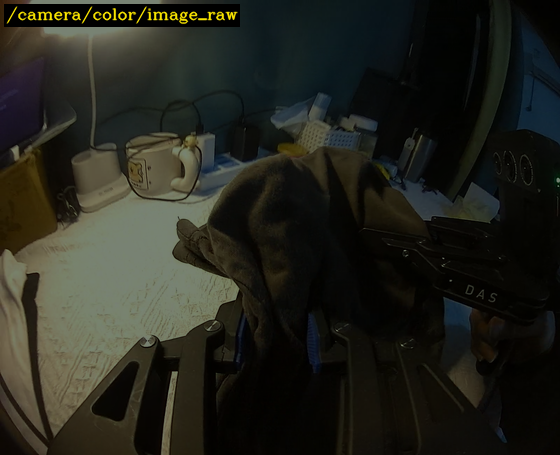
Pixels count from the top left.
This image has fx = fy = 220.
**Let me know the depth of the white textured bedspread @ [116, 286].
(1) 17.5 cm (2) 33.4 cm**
1

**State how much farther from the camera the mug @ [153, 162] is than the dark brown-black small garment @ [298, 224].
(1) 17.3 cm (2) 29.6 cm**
1

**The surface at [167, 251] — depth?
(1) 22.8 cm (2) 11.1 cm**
1

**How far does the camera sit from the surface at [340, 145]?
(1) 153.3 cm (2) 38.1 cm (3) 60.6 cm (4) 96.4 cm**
2

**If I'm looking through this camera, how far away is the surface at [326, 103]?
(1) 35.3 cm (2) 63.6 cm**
1

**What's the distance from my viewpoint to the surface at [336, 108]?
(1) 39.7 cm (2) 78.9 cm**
1

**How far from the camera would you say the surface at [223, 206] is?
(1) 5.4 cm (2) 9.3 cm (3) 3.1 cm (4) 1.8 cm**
2

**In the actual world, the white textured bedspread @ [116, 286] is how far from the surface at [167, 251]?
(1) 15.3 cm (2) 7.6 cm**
2

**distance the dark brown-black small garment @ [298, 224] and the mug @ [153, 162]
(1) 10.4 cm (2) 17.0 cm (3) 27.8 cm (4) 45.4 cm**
3

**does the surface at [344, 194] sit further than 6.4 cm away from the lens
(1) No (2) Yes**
2

